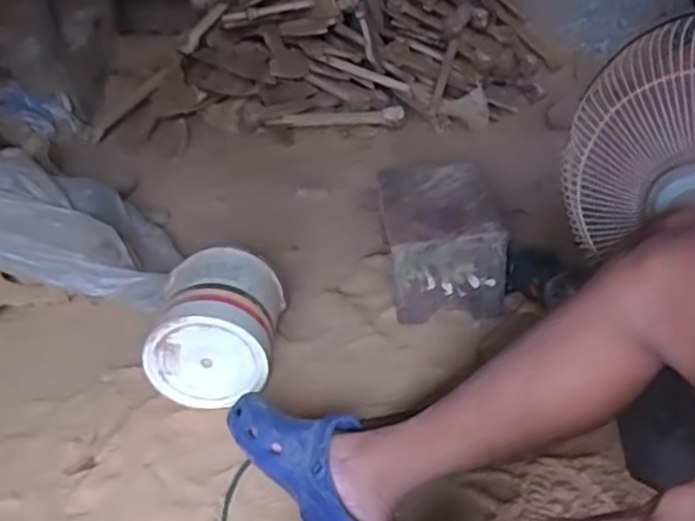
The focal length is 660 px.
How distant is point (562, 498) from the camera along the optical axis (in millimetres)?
791

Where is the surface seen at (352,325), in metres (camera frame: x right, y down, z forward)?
(0.010, 0.115, 1.167)

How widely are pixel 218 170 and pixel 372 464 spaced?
45.12 inches

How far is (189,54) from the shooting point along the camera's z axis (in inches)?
72.69

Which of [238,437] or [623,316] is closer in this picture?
[623,316]

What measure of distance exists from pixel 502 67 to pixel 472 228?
3.592 ft

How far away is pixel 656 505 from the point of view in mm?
348

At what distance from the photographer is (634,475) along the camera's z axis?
2.645 feet

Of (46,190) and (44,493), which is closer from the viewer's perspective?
(44,493)

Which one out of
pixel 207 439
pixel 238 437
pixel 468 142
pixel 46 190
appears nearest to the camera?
pixel 238 437

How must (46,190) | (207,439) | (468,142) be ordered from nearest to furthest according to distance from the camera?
(207,439) < (46,190) < (468,142)

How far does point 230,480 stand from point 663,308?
0.575 metres

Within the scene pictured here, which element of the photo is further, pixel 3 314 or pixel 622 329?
pixel 3 314

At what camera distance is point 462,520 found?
79.0 cm

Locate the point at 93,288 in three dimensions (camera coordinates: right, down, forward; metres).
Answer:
(-0.437, 0.048, 1.153)

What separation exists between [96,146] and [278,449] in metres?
1.443

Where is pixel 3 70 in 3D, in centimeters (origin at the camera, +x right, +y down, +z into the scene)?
(-99.5, -55.1, 195.3)

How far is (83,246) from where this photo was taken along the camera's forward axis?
1.164m

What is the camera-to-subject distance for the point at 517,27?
6.836 feet

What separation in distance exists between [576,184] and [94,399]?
770 millimetres

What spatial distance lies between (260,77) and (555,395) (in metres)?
1.370

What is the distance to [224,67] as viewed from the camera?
1940 mm

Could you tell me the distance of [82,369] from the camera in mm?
1085
